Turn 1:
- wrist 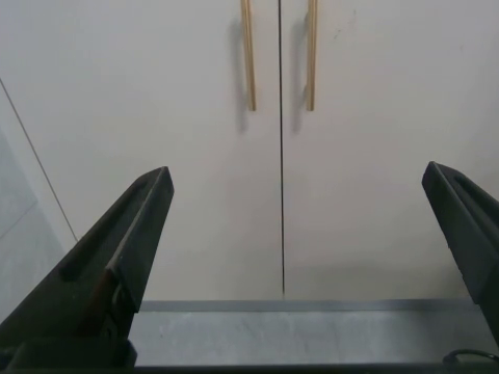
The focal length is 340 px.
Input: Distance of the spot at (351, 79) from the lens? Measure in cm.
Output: 48.4 cm
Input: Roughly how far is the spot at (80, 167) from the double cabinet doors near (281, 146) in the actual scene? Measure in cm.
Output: 35.0 cm
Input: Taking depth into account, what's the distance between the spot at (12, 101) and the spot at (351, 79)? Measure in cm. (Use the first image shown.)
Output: 52.1 cm
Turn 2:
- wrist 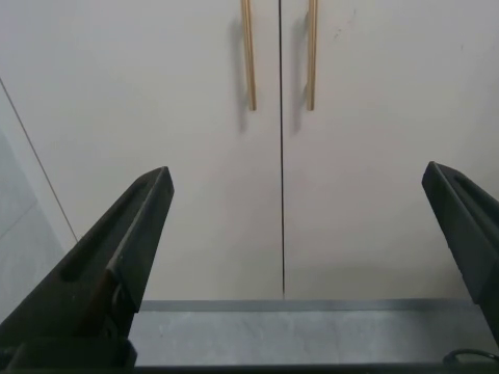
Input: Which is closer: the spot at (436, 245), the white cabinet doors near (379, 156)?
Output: the white cabinet doors near (379, 156)
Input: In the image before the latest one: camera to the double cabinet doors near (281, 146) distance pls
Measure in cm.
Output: 55.4 cm
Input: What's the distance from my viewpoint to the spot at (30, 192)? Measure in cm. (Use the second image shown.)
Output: 63.5 cm
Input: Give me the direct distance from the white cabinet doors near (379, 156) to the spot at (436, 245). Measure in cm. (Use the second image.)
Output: 25.2 cm
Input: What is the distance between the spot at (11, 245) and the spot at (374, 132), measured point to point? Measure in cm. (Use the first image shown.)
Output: 63.1 cm
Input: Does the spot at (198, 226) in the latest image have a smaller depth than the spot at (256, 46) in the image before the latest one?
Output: no
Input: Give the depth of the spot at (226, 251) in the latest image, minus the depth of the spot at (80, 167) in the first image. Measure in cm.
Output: 9.2 cm
